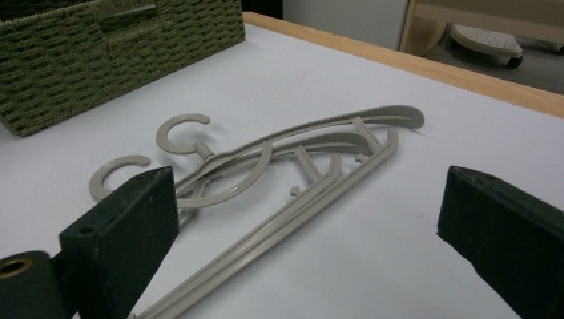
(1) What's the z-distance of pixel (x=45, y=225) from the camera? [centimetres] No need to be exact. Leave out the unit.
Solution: 26
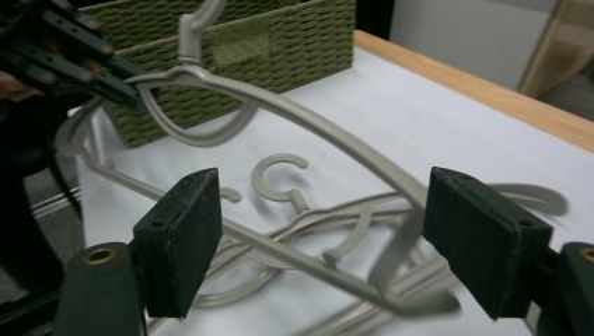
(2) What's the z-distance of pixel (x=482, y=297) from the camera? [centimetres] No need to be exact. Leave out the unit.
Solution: 8
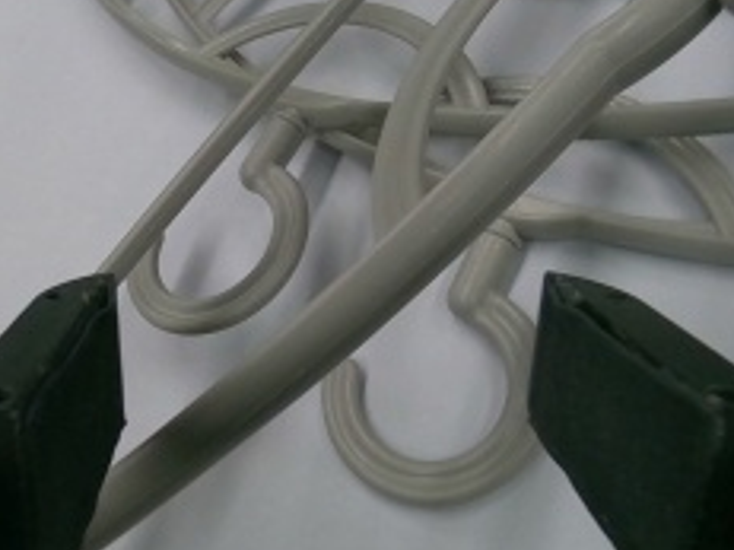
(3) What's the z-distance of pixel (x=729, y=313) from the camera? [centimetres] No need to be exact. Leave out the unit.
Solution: 19
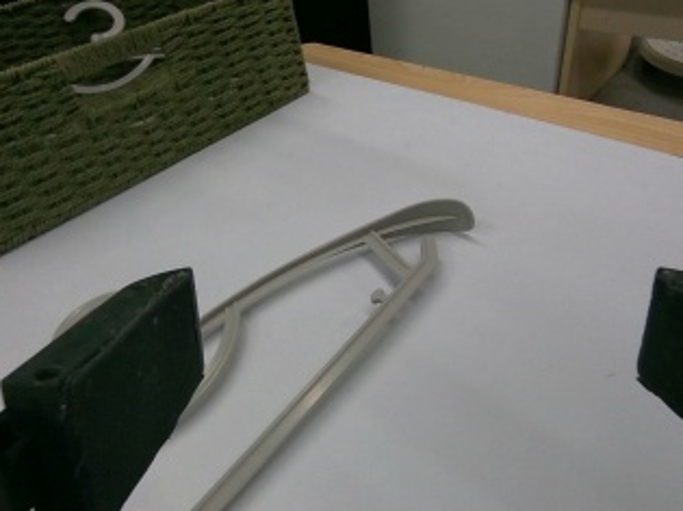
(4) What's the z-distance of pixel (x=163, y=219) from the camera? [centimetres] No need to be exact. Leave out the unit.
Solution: 40
